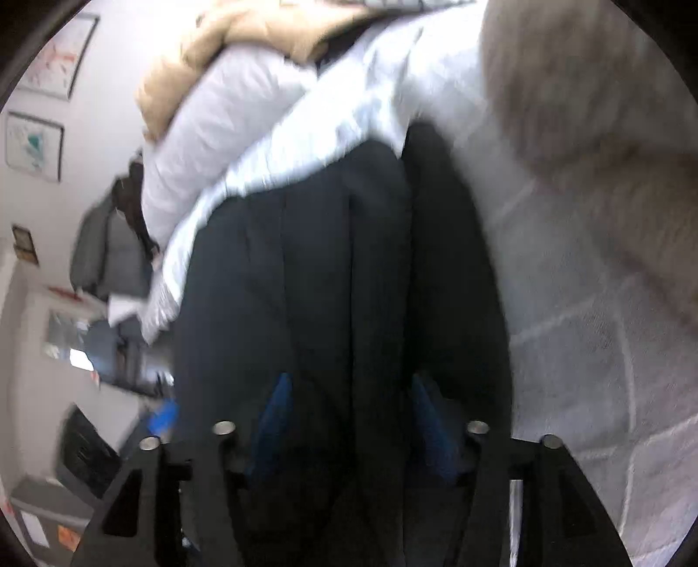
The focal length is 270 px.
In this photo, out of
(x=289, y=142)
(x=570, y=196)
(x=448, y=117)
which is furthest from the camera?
(x=289, y=142)

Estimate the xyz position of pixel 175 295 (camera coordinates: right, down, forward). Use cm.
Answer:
(-56.4, -3.2, 73.5)

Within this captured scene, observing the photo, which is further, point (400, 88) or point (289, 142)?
point (289, 142)

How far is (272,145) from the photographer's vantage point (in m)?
0.42

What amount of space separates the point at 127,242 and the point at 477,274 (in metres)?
1.55

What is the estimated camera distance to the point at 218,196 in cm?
54.4

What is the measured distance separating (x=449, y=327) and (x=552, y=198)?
0.09 meters

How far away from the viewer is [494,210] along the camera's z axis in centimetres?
13.1

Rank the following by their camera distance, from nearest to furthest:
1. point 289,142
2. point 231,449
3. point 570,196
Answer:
1. point 231,449
2. point 570,196
3. point 289,142

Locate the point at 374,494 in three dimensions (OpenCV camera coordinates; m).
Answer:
(0.011, 0.087, 0.101)

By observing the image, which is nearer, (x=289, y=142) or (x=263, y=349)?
(x=263, y=349)

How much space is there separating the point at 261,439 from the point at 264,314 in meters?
0.08

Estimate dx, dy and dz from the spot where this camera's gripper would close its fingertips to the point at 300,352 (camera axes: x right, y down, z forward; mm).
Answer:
(-27, -12, 6)

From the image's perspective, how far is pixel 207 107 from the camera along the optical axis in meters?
0.39

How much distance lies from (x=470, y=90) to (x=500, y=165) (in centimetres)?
8.2

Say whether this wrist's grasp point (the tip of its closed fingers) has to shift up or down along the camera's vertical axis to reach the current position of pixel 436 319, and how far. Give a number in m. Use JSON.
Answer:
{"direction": "up", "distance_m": 0.030}

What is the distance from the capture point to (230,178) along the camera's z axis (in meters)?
0.51

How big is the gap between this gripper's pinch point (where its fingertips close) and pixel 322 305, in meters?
0.04

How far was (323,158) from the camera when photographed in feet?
1.09

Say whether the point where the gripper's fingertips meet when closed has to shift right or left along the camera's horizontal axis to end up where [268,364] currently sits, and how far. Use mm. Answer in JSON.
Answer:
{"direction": "left", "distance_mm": 44}

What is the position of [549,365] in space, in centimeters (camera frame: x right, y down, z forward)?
(9.2, 2.8, 9.7)

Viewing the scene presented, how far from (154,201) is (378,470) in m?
0.91

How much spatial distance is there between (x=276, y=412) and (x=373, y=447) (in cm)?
4.9

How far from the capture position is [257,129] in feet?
1.40

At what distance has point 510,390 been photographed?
4.30 inches

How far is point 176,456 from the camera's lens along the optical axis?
0.198 feet
